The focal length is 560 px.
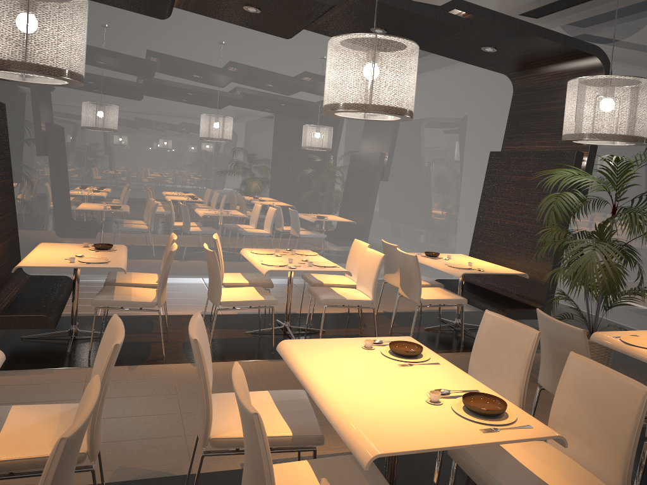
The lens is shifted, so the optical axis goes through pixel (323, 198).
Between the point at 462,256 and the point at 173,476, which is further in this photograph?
the point at 462,256

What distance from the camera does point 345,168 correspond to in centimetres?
789

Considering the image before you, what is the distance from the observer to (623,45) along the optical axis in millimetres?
6678

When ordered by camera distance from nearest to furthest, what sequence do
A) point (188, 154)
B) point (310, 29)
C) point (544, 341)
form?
point (544, 341), point (310, 29), point (188, 154)

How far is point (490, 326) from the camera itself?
123 inches

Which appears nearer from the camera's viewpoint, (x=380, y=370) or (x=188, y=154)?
(x=380, y=370)

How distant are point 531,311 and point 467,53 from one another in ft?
9.33

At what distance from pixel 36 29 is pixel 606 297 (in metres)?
5.18

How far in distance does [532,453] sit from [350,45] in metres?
2.50

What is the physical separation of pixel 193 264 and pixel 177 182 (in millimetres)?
1093

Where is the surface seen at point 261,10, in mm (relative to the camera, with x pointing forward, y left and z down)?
(5037, 555, -1697)

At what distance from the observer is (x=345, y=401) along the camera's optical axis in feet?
6.99

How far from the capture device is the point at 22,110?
6.53 metres

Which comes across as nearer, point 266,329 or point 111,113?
point 266,329

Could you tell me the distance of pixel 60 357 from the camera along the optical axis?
431cm

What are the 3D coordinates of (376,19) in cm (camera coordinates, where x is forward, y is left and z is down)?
(516, -49, -165)

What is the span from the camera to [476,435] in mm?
1935

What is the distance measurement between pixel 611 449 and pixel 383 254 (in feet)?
9.88

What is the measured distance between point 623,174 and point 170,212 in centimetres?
513

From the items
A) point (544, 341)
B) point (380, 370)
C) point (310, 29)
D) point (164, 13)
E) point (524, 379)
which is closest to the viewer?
point (380, 370)

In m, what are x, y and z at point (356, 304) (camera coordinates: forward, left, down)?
(5.00, -0.30, 0.95)

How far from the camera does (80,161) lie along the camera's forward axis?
678 centimetres

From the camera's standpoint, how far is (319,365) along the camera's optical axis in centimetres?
251
